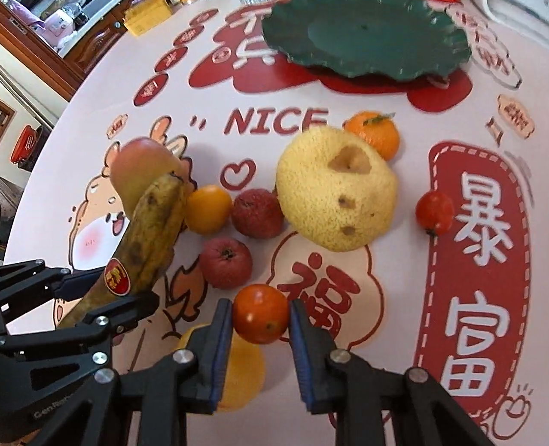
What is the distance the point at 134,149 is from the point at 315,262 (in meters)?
0.150

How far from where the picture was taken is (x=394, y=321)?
14.3cm

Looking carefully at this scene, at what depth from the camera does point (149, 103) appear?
28.2 cm

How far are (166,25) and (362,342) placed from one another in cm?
59.5

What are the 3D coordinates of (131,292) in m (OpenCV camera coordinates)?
(-0.089, 0.042, 0.141)

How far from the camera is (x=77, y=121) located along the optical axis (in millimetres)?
342

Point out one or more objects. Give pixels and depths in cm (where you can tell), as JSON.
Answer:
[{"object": "yellow box", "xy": [144, 13]}, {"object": "white appliance", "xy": [534, 7]}, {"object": "small orange fruit", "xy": [207, 209], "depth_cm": 17.4}, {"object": "tangerine", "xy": [373, 133], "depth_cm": 15.3}, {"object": "yellow pear-like fruit", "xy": [334, 187], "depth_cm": 12.0}, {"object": "small red-orange tomato", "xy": [261, 314], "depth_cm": 10.7}]

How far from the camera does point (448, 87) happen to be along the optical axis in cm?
18.9

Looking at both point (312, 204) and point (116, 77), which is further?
point (116, 77)

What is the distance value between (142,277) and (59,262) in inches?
7.80

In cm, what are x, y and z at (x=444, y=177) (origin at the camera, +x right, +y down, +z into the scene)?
(12.7, -3.6, 16.5)

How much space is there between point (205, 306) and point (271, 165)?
0.382 ft

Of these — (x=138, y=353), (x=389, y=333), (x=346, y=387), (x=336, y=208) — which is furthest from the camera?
(x=138, y=353)

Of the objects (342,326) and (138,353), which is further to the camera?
(138,353)

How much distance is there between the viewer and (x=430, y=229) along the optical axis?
14.3 cm

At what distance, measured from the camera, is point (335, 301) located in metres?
0.157

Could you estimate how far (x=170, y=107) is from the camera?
0.263 m

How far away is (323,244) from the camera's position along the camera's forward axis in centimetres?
13.7
